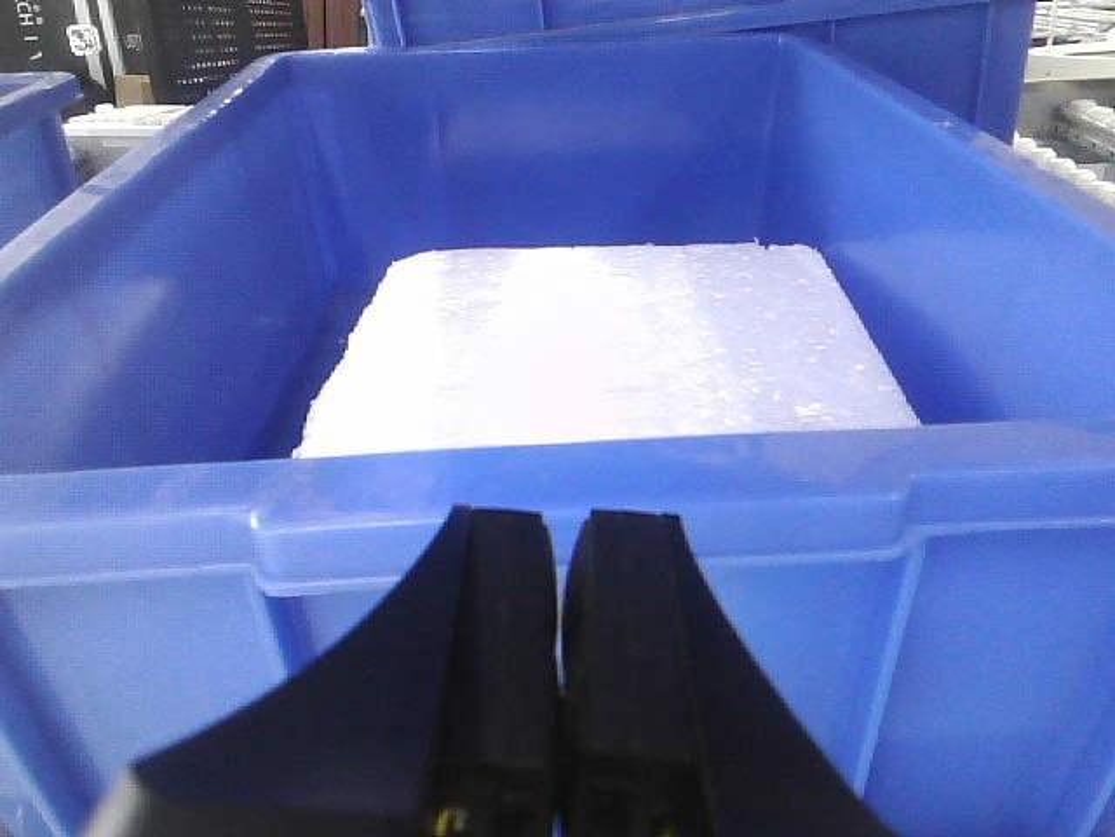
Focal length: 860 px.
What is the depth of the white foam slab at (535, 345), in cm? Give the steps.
Real span ≈ 24.5 cm
Edges: (344, 355), (864, 329)
Span in the image = √((864 - 344)² + (355 - 329)²) = 521 px
Depth = focal length × real span / span in the image = 860 × 24.5 / 521 = 40.4 cm
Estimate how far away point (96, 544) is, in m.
0.168
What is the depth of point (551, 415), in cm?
35.4
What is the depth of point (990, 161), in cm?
31.9
